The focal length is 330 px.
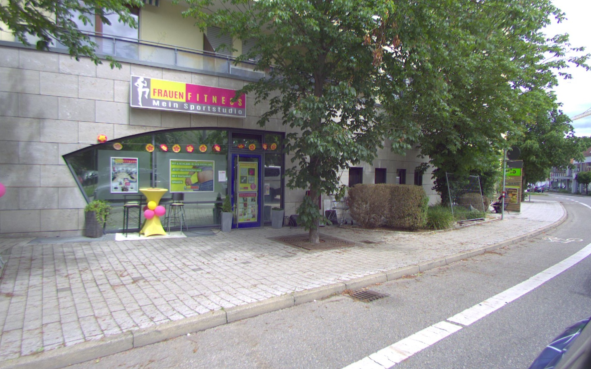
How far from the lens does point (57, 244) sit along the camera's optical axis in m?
6.93

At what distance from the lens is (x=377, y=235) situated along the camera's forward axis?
9454mm

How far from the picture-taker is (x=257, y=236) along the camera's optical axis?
8.57 m

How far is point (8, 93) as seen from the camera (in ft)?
23.9

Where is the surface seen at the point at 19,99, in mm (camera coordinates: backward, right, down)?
(-7355, -6199, -1842)

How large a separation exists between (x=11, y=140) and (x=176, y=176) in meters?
3.59

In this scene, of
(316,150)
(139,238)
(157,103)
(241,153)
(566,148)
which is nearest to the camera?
(316,150)

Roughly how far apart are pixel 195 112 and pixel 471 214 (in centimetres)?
1233

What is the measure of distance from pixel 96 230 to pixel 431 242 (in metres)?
8.38

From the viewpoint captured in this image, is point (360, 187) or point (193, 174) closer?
point (193, 174)

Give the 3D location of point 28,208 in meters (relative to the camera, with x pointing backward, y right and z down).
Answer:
(-7.51, -6.11, 0.54)

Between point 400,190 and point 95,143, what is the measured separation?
8.65 metres

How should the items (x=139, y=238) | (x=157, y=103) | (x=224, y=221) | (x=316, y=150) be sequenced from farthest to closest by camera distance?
(x=224, y=221) > (x=157, y=103) > (x=139, y=238) > (x=316, y=150)

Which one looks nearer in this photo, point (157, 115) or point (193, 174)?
point (157, 115)

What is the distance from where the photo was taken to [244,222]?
9.98m

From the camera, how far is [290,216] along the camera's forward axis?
10610mm

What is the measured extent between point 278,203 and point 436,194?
31.8 feet

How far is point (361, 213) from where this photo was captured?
1057cm

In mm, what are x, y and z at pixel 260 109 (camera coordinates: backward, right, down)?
(-9934, -1073, -2182)

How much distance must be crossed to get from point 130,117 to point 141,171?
4.42 ft

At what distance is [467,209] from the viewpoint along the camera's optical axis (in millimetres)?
15038

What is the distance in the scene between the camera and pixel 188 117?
8.92 meters

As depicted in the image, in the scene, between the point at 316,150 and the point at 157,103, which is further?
the point at 157,103
